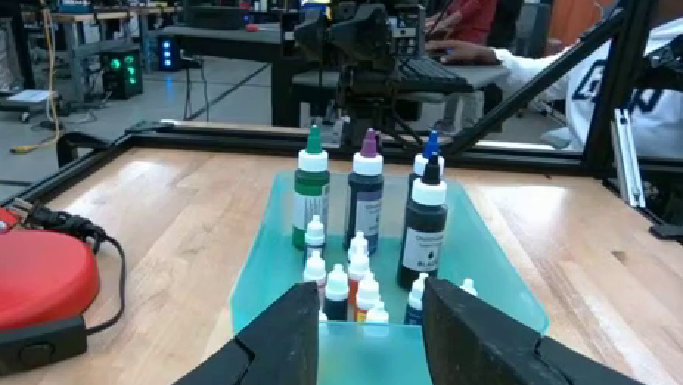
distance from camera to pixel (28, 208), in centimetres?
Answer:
around 46.4 cm
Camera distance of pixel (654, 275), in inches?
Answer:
around 18.7 in
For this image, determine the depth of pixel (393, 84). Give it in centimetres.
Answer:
around 70.4 cm
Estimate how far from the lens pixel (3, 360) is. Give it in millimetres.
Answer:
around 290 mm
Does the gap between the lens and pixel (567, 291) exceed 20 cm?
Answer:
yes
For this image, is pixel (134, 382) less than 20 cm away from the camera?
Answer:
no
